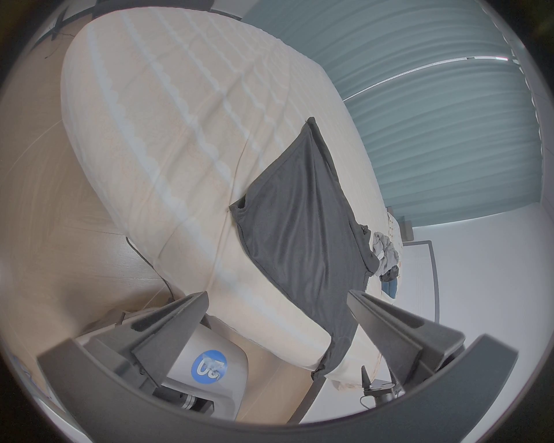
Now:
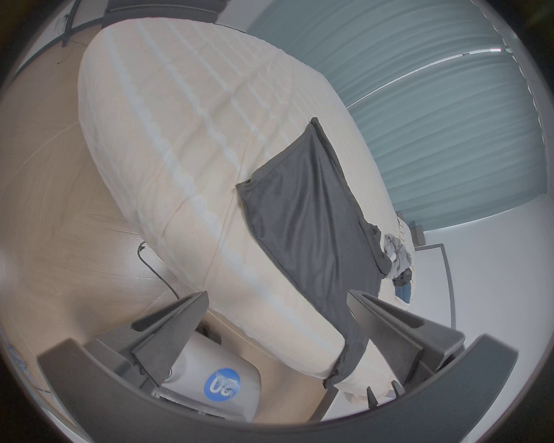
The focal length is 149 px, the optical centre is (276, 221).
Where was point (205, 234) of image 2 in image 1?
[200, 257]
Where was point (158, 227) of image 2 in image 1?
[154, 252]
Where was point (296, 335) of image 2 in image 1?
[287, 338]
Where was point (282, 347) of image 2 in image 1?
[274, 348]
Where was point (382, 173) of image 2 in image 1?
[375, 168]
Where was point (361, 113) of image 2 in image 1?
[358, 107]
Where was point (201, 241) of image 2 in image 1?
[197, 264]
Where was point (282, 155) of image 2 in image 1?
[277, 163]
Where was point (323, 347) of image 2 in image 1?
[311, 346]
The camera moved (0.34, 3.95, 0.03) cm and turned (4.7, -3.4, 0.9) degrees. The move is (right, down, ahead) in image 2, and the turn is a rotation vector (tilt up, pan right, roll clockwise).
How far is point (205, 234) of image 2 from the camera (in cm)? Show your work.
Same point in image 1: (200, 257)
Lens distortion: too large to triangulate
Depth by eye: about 15.2 cm
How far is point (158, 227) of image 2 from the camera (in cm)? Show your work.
Same point in image 1: (154, 252)
Lens distortion: too large to triangulate
Depth by eye: about 13.5 cm
